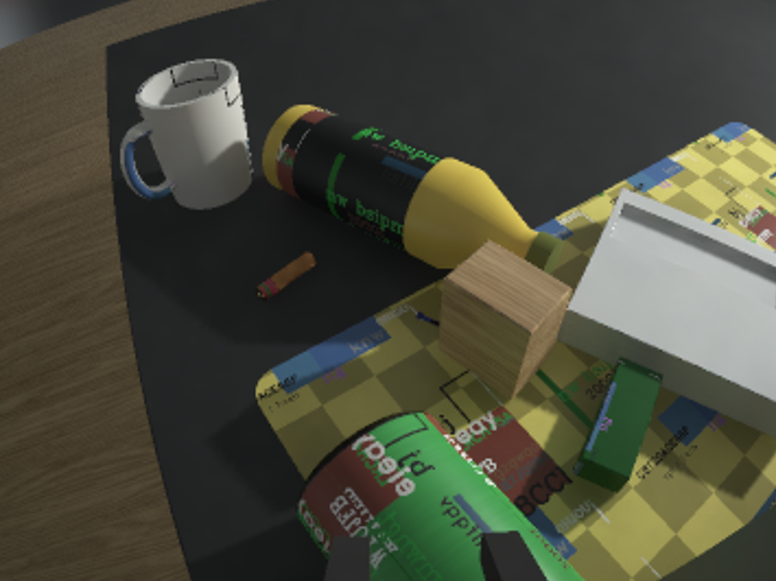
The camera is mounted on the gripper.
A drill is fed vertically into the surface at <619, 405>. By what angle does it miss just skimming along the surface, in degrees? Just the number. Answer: 89
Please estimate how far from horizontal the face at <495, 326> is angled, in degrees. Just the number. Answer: 89
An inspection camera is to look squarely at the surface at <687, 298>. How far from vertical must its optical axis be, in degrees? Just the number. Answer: 0
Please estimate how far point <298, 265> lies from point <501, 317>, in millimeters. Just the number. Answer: 152
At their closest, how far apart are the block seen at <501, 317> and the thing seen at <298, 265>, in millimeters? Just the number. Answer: 104
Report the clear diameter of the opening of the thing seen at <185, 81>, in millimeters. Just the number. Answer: 70
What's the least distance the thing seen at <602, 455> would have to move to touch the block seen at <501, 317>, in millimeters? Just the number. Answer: 38
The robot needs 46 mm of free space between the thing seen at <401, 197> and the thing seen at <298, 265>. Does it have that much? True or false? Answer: False
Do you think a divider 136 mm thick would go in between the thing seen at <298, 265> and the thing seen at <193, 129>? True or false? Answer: False
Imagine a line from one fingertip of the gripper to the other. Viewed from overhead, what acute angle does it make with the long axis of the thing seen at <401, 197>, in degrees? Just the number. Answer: 38
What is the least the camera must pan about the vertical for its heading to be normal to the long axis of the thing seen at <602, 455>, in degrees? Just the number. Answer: 59
